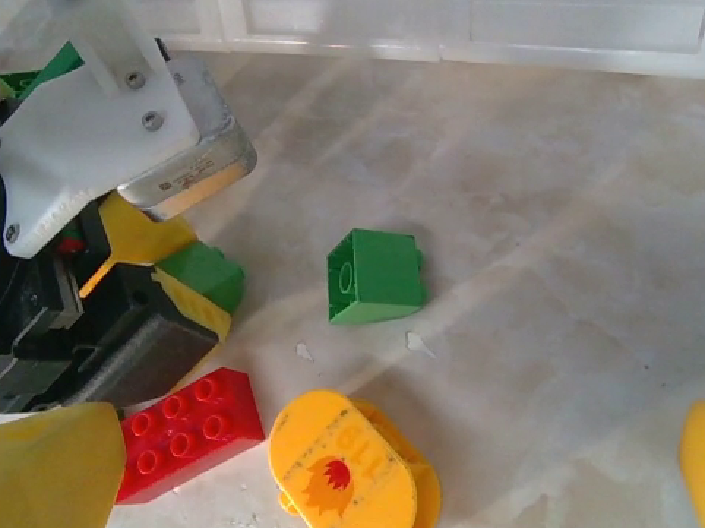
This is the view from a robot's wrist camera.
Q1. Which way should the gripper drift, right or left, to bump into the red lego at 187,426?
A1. Left

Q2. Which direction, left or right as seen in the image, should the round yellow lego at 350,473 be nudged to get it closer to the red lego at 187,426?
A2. Left

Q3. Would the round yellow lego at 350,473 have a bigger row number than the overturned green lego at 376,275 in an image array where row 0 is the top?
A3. Yes

